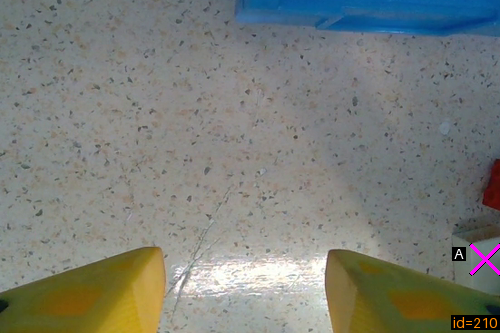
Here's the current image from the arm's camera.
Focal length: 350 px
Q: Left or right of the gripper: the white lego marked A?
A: right
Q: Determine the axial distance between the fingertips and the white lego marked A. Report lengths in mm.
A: 96 millimetres
